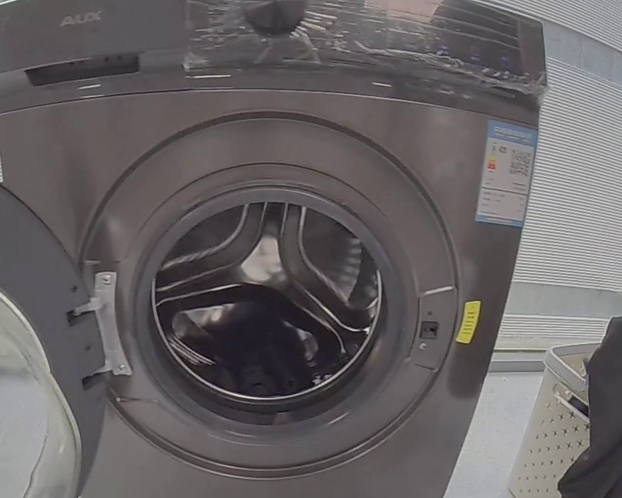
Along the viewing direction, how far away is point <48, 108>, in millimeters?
359mm.
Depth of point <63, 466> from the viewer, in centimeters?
25.5cm.
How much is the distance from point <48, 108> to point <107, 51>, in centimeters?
8.4cm.
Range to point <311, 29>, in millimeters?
375mm.
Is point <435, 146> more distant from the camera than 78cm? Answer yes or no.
No.
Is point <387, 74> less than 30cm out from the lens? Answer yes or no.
No.
